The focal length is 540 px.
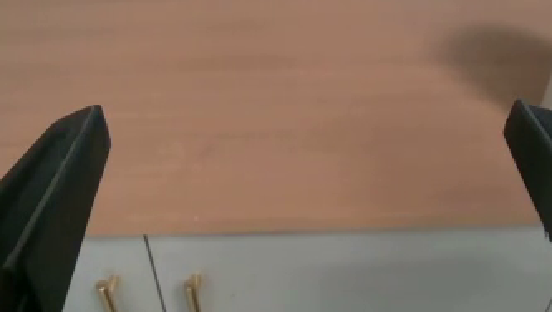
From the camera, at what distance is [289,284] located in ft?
1.735

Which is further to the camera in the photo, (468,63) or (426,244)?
(468,63)

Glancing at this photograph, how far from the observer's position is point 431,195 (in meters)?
0.469

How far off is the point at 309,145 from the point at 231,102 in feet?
0.371

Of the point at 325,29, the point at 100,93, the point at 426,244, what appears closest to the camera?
the point at 426,244

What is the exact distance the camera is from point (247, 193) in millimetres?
474

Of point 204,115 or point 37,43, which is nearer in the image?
point 204,115

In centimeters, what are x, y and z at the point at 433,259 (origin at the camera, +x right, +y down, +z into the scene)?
(14.8, 9.8, 51.0)

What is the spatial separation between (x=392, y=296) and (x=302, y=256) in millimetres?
119

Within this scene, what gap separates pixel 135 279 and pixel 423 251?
27.4 cm

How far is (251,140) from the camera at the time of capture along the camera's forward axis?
533 mm

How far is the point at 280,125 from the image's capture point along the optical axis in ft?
1.811

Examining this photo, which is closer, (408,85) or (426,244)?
(426,244)

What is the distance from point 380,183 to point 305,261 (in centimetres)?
10.1

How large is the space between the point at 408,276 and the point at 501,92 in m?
0.234

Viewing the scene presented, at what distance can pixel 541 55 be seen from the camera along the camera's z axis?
2.159 ft

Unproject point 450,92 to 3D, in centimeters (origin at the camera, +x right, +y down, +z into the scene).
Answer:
(19.2, -7.1, 59.5)

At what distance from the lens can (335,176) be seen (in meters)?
0.490

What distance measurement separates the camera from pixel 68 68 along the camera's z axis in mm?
652

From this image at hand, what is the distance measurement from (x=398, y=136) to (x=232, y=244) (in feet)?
0.640

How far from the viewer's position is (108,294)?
0.506 meters

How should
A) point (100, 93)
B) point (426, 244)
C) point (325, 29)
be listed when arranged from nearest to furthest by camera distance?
point (426, 244)
point (100, 93)
point (325, 29)

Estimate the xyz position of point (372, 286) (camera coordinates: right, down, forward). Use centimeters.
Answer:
(9.4, 12.9, 53.7)
